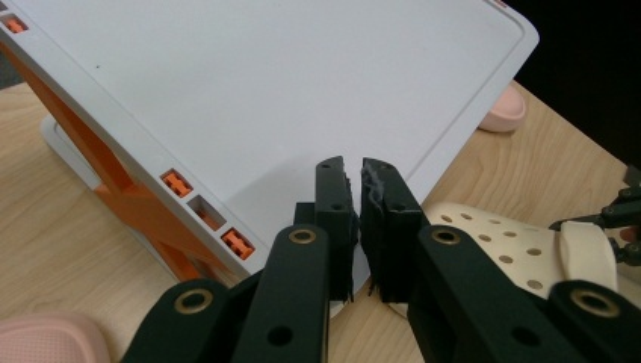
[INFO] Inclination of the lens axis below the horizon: 56 degrees
